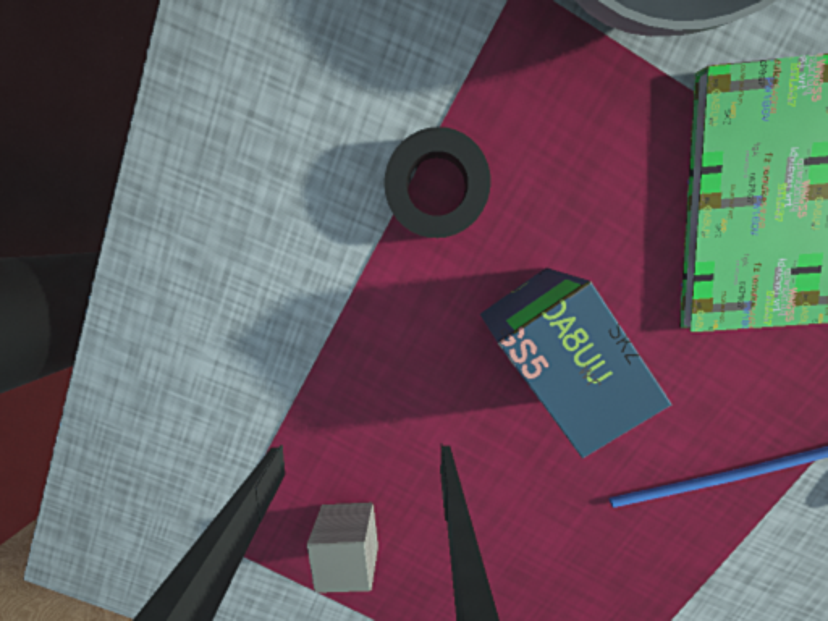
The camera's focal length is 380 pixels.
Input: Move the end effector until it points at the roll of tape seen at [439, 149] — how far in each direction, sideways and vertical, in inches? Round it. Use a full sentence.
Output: Lining up the fingers on the roll of tape means moving them 1 inch right and 5 inches up.
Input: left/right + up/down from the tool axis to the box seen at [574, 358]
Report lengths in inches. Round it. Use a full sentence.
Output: The alignment correction needed for the box seen at [574, 358] in the gripper frame is 4 inches right and 1 inch up.
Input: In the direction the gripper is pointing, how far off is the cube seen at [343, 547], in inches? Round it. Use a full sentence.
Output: To be level with the cube seen at [343, 547], the gripper must still advance 2 inches.
